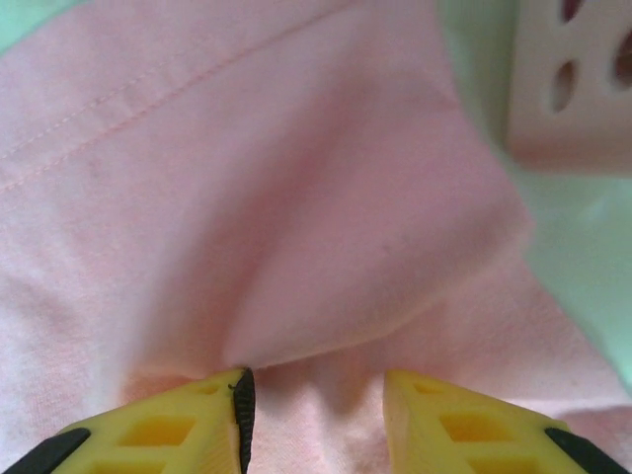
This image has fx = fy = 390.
1. How far in front of the end effector tip, along its axis, is the pink cloth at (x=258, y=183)?
18 mm.
2. Up-down offset from the TCP line to the pink cloth, per the wrist camera?
(A) 45 mm down (B) 45 mm up
(B) 45 mm up
3. Looking at the gripper, is the pink cloth off to its left or its right?
(A) left (B) right
(A) left
